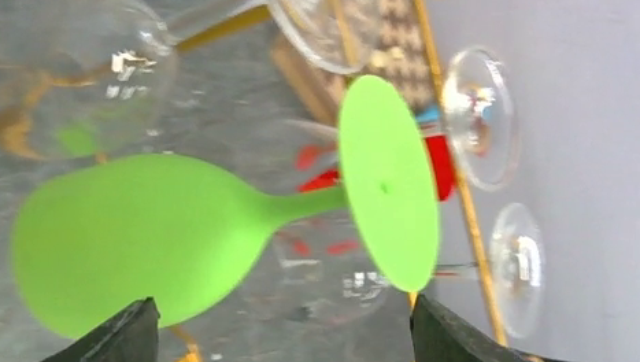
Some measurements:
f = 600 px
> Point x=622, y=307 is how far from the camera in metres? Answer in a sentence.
Point x=622, y=307 lies at roughly 0.83 m from the camera.
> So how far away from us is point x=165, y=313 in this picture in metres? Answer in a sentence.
The scene depth at point x=165, y=313 is 0.23 m.
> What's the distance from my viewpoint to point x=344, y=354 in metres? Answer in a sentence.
The distance from the camera to point x=344, y=354 is 0.73 m.
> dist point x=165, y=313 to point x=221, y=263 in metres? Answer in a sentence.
The distance separating point x=165, y=313 and point x=221, y=263 is roughly 0.03 m.
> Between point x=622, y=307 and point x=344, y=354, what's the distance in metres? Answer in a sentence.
The segment joining point x=622, y=307 and point x=344, y=354 has a length of 0.41 m.
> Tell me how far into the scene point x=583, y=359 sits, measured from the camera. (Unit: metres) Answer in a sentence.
Measured from the camera, point x=583, y=359 is 0.86 m away.
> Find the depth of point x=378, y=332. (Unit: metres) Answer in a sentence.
Relative to the camera, point x=378, y=332 sits at a depth of 0.80 m.
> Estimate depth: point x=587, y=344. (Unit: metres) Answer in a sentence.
The distance from the camera to point x=587, y=344 is 0.86 m.
